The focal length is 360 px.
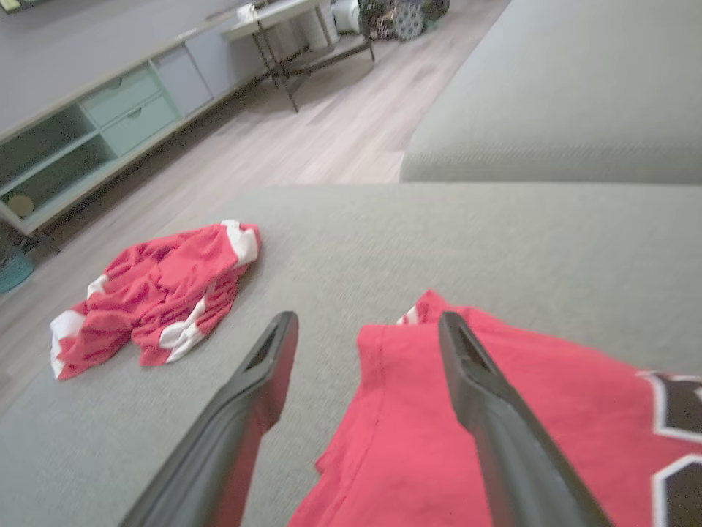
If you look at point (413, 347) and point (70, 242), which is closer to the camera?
point (413, 347)

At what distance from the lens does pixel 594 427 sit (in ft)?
0.48

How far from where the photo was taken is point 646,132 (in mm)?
411

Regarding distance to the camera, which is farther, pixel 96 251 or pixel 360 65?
pixel 360 65

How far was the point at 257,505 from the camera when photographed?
0.21 meters

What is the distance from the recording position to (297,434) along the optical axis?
232 mm

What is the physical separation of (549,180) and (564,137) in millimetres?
55

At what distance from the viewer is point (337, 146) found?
157.0cm

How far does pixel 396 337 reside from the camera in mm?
210

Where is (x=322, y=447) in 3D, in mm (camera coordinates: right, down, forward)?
(-18, 116, 219)

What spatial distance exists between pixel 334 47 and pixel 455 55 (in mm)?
1394

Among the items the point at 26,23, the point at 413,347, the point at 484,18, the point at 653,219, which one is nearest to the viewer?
the point at 413,347

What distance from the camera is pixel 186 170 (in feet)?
6.44

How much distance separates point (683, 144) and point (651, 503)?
43.4cm

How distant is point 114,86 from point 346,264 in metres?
2.07

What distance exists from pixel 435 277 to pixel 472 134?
12.89 inches

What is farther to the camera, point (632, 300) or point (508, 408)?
point (632, 300)

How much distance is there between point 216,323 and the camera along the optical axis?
1.128ft

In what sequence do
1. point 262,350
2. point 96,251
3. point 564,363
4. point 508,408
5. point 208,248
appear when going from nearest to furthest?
point 508,408
point 262,350
point 564,363
point 208,248
point 96,251

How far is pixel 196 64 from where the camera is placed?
215.7cm

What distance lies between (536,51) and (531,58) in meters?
0.03

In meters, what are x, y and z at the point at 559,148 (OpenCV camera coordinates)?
(0.265, -0.145, 0.458)

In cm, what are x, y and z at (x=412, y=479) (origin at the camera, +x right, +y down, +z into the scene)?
(2.9, 10.2, 16.1)
